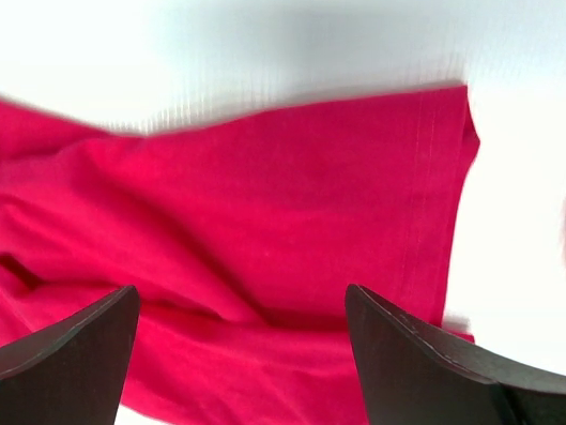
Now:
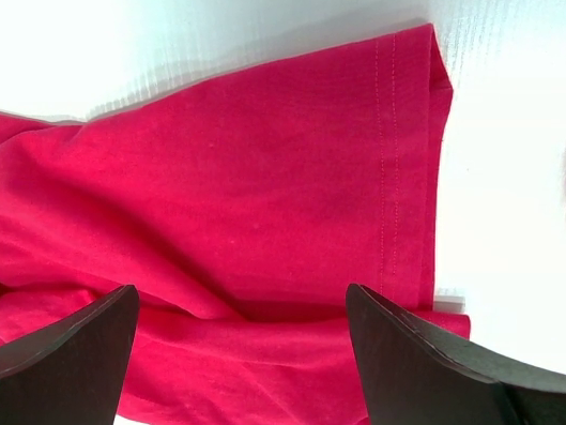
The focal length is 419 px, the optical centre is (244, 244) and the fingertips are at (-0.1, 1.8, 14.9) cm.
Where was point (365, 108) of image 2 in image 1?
[406, 148]
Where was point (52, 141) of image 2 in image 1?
[116, 149]
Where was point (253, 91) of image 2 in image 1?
[310, 124]
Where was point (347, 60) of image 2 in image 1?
[396, 107]
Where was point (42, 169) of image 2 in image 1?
[100, 173]
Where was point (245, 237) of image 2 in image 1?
[280, 250]
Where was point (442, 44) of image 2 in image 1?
[472, 102]
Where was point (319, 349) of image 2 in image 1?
[335, 357]
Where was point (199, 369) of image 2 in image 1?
[218, 371]
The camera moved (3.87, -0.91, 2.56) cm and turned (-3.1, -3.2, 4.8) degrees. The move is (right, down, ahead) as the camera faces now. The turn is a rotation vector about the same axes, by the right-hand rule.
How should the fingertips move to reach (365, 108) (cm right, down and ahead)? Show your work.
Match in image 1: (406, 148)
Lens distortion: small
Without the rotation = (406, 148) rotated by (3.1, 3.2, -4.8) degrees = (426, 106)
Shift in x = 426 - 365 = 61 px
Pixels from centre = 426 - 244 = 182 px
Depth = (focal length · move right - pixels from centre · move ahead) / shift = (419 · 3.87 - 182 · 2.56) / 61 = (1621.53 - 465.92) / 61 = 1155.61 / 61 = 18.9 cm
Right of the camera = (x - centre x) · depth / focal length = (365 - 244) · 18.9 / 419 = 5.5 cm
Down from the camera = (y - centre y) · depth / focal length = (108 - 244) · 18.9 / 419 = -6.1 cm
From the fingertips = (right, down, depth) - fingertips = (5.5, -6.1, 18.9) - (-0.1, 1.8, 14.9) = (5.6, -7.9, 4.0) cm
Between the fingers? no
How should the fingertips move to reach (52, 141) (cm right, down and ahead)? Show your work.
Match in image 1: (116, 149)
Lens distortion: small
Without the rotation = (116, 149) rotated by (3.1, 3.2, -4.8) degrees = (131, 137)
Shift in x = 131 - 52 = 79 px
Pixels from centre = 131 - 244 = -113 px
Depth = (focal length · move right - pixels from centre · move ahead) / shift = (419 · 3.87 - (-113) · 2.56) / 79 = (1621.53 - (-289.28)) / 79 = 1910.81 / 79 = 24.2 cm
Right of the camera = (x - centre x) · depth / focal length = (52 - 244) · 24.2 / 419 = -11.1 cm
Down from the camera = (y - centre y) · depth / focal length = (141 - 244) · 24.2 / 419 = -5.9 cm
From the fingertips = (right, down, depth) - fingertips = (-11.1, -5.9, 24.2) - (-0.1, 1.8, 14.9) = (-11.0, -7.7, 9.3) cm
Between the fingers? no
